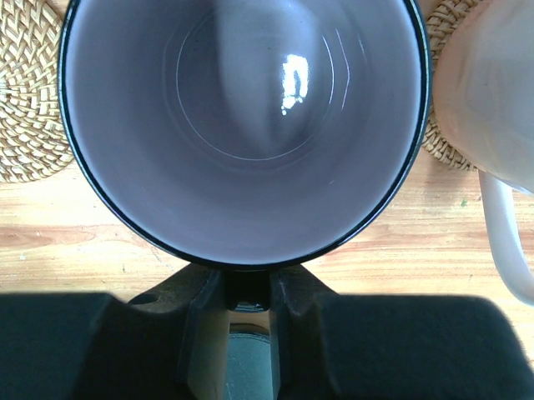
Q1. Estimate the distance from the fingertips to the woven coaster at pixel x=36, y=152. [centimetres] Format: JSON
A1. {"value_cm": 12.8}

